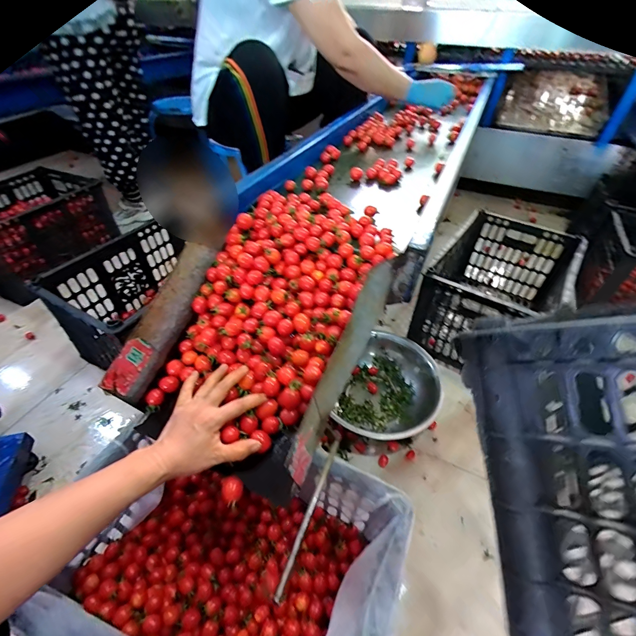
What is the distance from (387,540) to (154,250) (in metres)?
1.00

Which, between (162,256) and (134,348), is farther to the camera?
(162,256)

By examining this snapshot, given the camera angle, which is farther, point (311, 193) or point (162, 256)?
point (162, 256)

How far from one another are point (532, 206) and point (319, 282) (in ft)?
5.64

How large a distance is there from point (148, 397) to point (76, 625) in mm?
287

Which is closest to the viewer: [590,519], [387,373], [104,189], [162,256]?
[590,519]

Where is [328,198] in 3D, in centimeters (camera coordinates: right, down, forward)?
(2.0, -23.2, 64.1)

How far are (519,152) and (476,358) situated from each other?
161.8 cm

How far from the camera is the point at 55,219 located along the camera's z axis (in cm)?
112.2

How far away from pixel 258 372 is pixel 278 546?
0.36 metres

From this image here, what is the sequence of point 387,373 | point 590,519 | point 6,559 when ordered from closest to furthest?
point 590,519 < point 6,559 < point 387,373

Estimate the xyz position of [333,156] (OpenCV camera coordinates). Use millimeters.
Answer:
(39, -396, 810)

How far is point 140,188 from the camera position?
130.3 cm

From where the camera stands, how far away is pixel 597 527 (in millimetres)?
239

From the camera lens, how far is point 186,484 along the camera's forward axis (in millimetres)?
644

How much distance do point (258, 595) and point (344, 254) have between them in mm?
573

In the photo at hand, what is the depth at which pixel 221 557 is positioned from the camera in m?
0.57

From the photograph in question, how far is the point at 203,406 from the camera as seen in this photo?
429 mm

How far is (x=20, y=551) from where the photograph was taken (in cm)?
28.3

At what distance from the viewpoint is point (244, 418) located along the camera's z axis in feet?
1.45

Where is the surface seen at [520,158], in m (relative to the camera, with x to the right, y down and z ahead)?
(0.912, -0.718, 1.487)

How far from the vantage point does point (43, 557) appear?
0.964 ft
